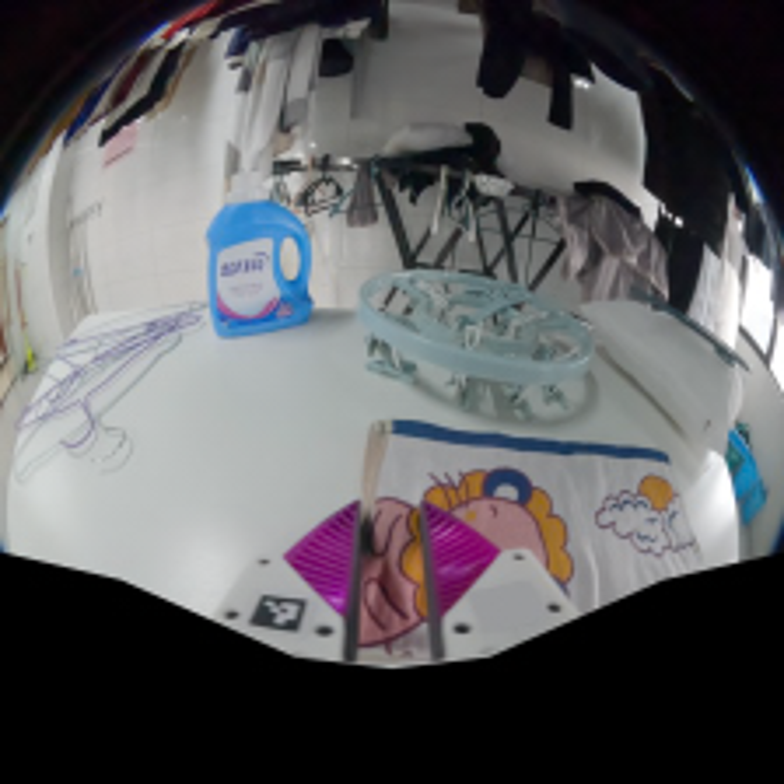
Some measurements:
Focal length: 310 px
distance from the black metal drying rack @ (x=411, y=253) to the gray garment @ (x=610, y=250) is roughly 70.5cm
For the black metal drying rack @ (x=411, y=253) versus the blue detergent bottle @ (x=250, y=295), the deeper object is the black metal drying rack.
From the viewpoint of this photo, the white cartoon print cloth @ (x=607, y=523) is 18.8cm away.
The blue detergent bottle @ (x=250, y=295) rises 21.3cm from the table.
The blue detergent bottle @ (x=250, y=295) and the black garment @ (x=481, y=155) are 102.3cm apart.
